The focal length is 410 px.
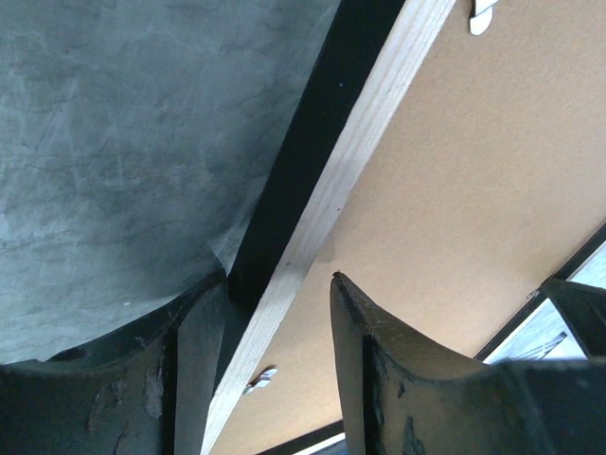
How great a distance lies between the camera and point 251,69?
0.335ft

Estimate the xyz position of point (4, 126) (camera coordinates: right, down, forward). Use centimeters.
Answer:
(-6.2, -2.1, 8.2)

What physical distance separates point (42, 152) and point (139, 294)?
6.0 centimetres

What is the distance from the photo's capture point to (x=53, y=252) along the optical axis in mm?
107

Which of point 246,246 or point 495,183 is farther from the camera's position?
point 495,183

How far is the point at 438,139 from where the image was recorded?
153 millimetres

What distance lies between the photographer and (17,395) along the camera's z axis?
42 millimetres

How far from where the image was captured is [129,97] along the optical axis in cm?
9.1

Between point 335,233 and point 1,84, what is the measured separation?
0.368 feet

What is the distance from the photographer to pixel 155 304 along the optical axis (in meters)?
0.141

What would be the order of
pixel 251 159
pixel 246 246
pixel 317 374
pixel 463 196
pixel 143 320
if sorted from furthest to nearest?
pixel 317 374 → pixel 463 196 → pixel 246 246 → pixel 251 159 → pixel 143 320

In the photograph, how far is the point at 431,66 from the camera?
0.128 meters

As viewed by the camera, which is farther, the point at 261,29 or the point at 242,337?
the point at 242,337

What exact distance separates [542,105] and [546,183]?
0.067 metres

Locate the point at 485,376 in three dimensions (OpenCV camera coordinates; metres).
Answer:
(0.017, 0.014, 0.039)

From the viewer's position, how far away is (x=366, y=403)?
7.8 centimetres

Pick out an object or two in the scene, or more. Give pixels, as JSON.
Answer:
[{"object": "small metal clip", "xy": [478, 11]}]

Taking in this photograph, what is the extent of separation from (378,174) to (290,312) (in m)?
0.072
